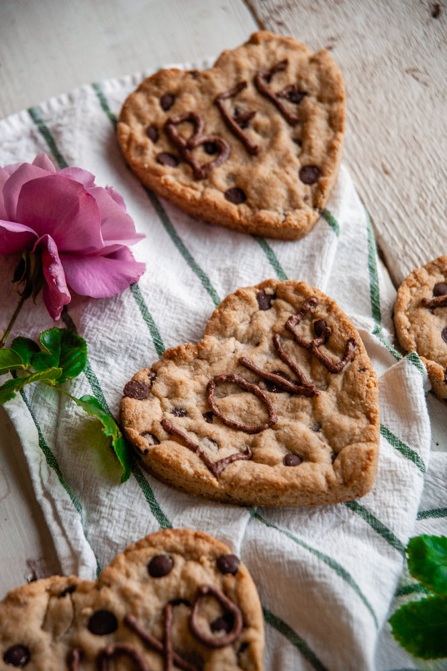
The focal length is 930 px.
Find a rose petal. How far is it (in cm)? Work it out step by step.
Position in the image: (61, 213)
Edge pixels: (23, 184), (103, 245)
Size in the image = √((103 - 23)² + (245 - 184)²) = 101 px
Physical size ≈ 4.6 cm
Distance = focal length × physical size / size in the image = 930 × 4.6 / 101 = 42.4 cm
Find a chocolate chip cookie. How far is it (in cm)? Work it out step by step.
Position in the image: (261, 404)
Edge pixels: (124, 429), (376, 382)
Size in the image = √((376 - 124)² + (429 - 382)²) = 256 px
Physical size ≈ 11.6 cm
Distance = focal length × physical size / size in the image = 930 × 11.6 / 256 = 42.1 cm
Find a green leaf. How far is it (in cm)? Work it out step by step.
Position in the image: (109, 431)
Edge pixels: (86, 395), (129, 476)
Size in the image = √((129 - 86)² + (476 - 395)²) = 92 px
Physical size ≈ 4.1 cm
Distance = focal length × physical size / size in the image = 930 × 4.1 / 92 = 41.4 cm
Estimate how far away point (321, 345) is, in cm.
43.7
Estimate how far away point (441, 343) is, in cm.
45.2
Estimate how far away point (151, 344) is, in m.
0.45
